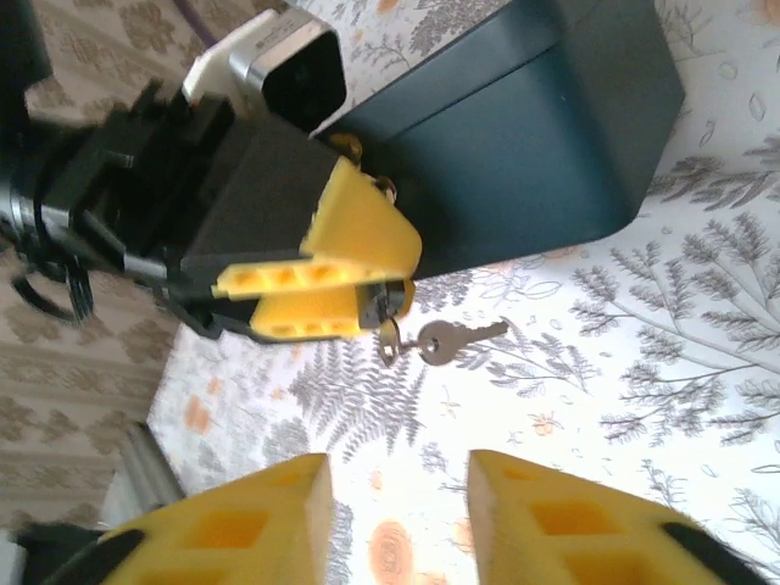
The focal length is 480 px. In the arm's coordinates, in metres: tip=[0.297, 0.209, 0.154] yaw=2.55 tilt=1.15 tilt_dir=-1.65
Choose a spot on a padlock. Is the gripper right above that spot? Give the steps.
Padlock: pixel (390, 299)
Where the gripper would land: (676, 499)
Offset right in the picture ≈ -0.033 m
Offset up in the picture ≈ 0.060 m
Picture right, in the arm's axes = (cos(yaw), sin(yaw)) = (cos(2.55), sin(2.55)) = (-0.830, 0.558)
Picture up, in the arm's axes = (-sin(yaw), cos(yaw)) = (-0.558, -0.830)
Move = offset right · picture right + offset up · picture up = -0.033 · (-0.830, 0.558) + 0.060 · (-0.558, -0.830) = (-0.006, -0.068) m
Target = tip + move = (0.297, 0.209) + (-0.006, -0.068) = (0.291, 0.141) m
Distance to move = √((-0.006)² + (-0.068)²) = 0.068 m
Lined up (within 0.02 m)? 0.068 ≥ 0.02, so no
